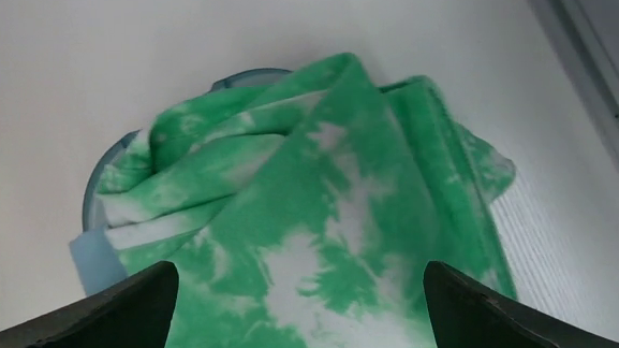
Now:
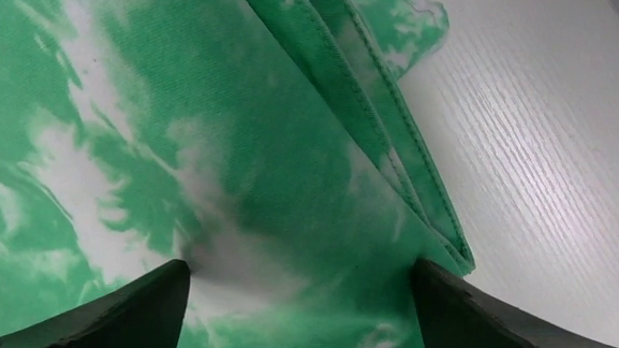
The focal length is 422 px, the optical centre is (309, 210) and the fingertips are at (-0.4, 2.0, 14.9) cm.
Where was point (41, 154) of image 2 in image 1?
[282, 246]
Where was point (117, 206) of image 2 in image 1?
[314, 281]
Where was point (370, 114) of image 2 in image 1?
[481, 245]
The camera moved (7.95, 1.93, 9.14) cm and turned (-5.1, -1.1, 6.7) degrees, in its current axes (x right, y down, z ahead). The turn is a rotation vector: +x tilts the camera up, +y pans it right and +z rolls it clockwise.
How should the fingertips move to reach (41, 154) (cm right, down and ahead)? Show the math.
In image 1: (282, 246)
Lens distortion: small
With the camera's turn undone = (282, 246) rotated by (5.1, 1.1, -6.7) degrees = (292, 211)
Disparity in x = 292 − 41 = 251 px
Pixels from centre = 292 − 309 = -17 px
Depth = (focal length × move right − pixels from centre × move ahead) / disparity = (422 × 7.95 − (-17) × 9.14) / 251 = (3354.9 − (-155.38)) / 251 = 3510.28 / 251 = 14.0 cm
Right of the camera ≈ -9.1 cm
Down from the camera ≈ -1.9 cm
Offset = (right, down, depth) − fingertips = (-9.1, -1.9, 14.0) − (-0.4, 2.0, 14.9) = (-8.7, -3.9, -0.9) cm
If I closed now, would that point be between the fingertips? no
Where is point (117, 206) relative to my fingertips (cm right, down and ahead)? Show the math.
In image 1: (314, 281)
Lens distortion: small
With the camera's turn undone = (314, 281) rotated by (5.1, 1.1, -6.7) degrees = (328, 241)
Disparity in x = 328 − 117 = 211 px
Pixels from centre = 328 − 309 = 19 px
Depth = (focal length × move right − pixels from centre × move ahead) / disparity = (422 × 7.95 − 19 × 9.14) / 211 = (3354.9 − 173.66) / 211 = 3181.24 / 211 = 15.1 cm
Right of the camera = (x − centre x) × depth / focal length = (117 − 309) × 15.1 / 422 = -6.9 cm
Down from the camera = (y − centre y) × depth / focal length = (206 − 210) × 15.1 / 422 = -0.1 cm
Offset = (right, down, depth) − fingertips = (-6.9, -0.1, 15.1) − (-0.4, 2.0, 14.9) = (-6.5, -2.1, 0.2) cm
If I closed now, would that point be between the fingertips? no
